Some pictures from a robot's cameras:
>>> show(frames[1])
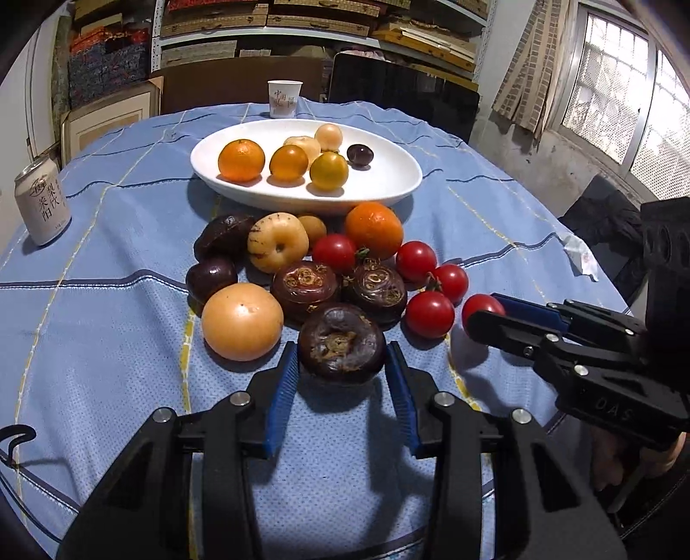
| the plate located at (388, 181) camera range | 287 mm. |
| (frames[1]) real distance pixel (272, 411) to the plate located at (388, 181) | 275 mm. |
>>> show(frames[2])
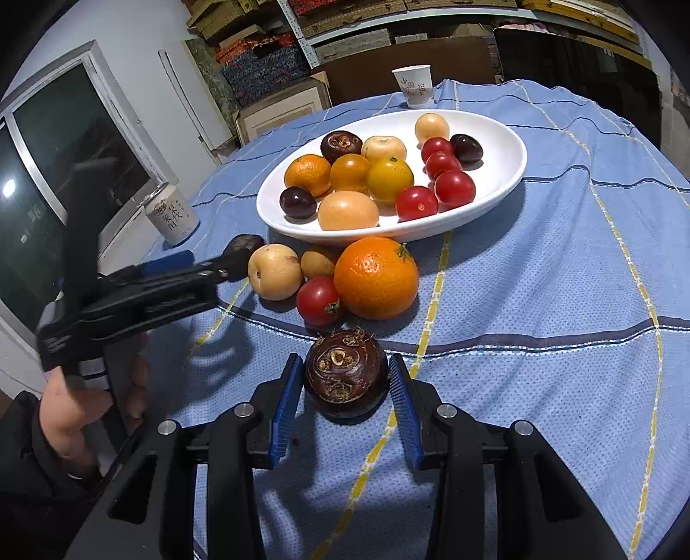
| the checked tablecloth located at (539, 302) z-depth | 118 mm. |
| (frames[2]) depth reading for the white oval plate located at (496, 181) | 175 mm. |
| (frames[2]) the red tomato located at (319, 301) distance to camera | 146 mm. |
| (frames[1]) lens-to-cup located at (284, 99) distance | 429 mm. |
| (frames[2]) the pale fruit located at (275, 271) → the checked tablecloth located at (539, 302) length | 157 mm. |
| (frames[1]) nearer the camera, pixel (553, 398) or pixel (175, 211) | Pixel (553, 398). |
